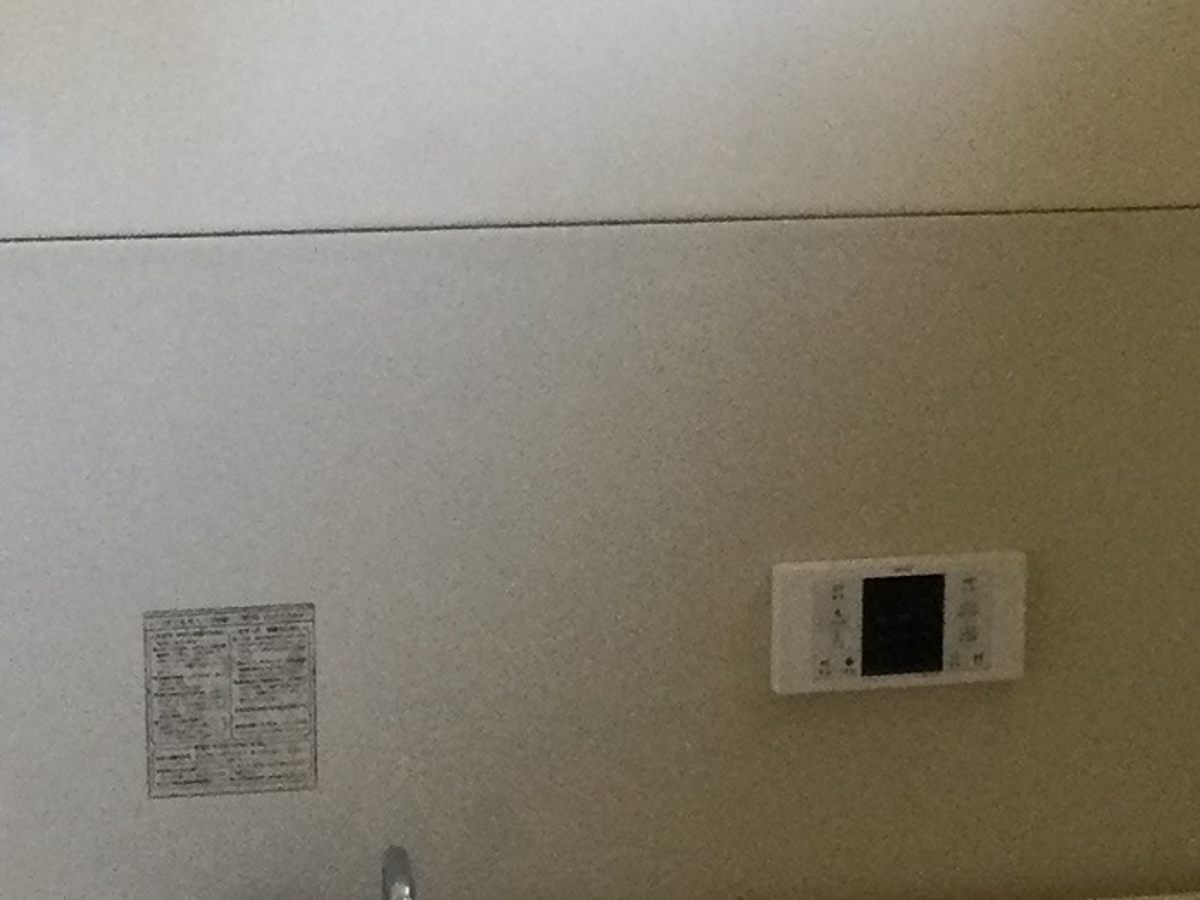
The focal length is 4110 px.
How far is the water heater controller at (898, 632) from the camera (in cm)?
314.1
